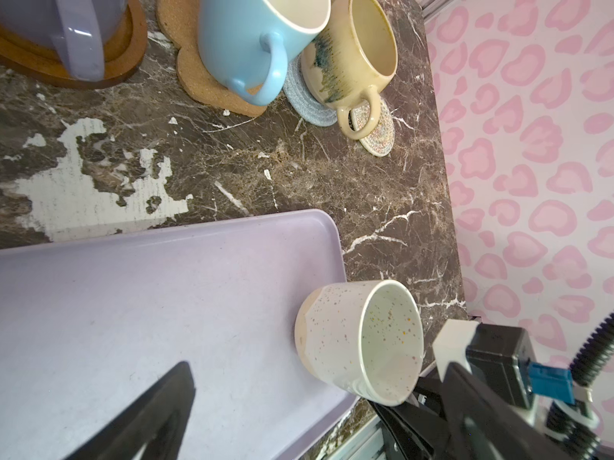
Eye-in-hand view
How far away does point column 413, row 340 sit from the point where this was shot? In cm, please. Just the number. 23.5
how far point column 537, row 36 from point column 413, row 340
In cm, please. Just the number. 64.1
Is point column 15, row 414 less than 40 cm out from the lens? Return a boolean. true
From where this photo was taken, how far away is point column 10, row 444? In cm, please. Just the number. 15.0
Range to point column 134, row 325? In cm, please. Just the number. 19.2
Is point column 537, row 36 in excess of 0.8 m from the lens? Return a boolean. false
